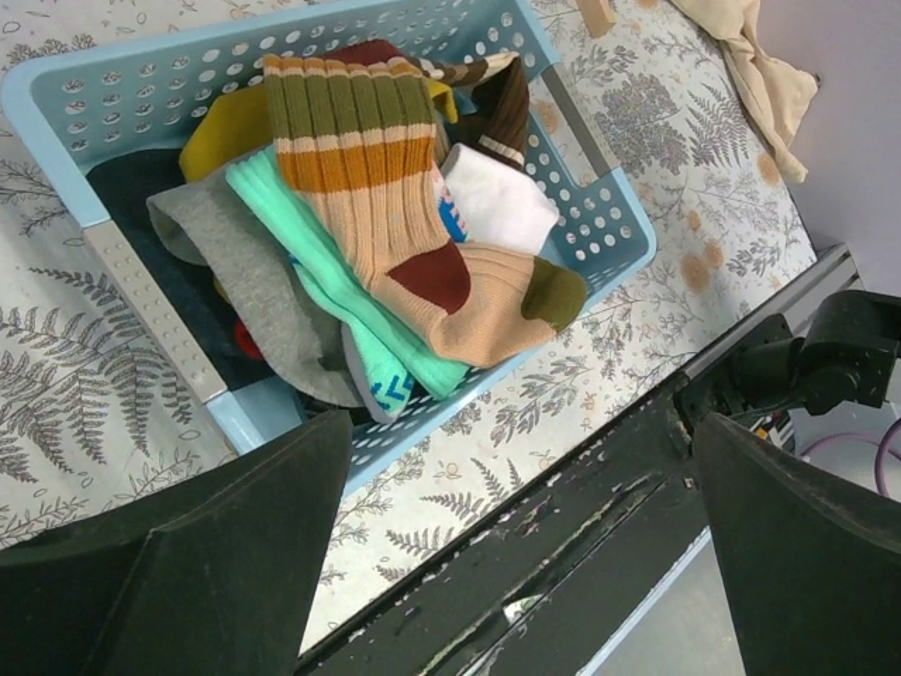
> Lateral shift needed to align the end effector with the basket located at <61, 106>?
It comes to 19.3 centimetres left.
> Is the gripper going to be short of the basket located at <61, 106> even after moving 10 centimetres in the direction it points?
yes
